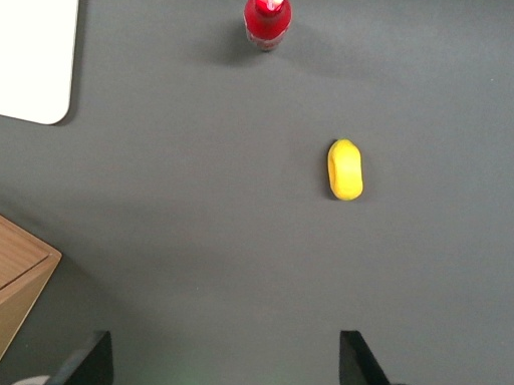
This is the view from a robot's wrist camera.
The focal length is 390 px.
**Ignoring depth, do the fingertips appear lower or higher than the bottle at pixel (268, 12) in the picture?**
In the picture, the fingertips appear lower than the bottle at pixel (268, 12).

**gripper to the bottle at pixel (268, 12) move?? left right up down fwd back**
0.029 m to the right, 0.202 m up and 0.221 m forward to get there.

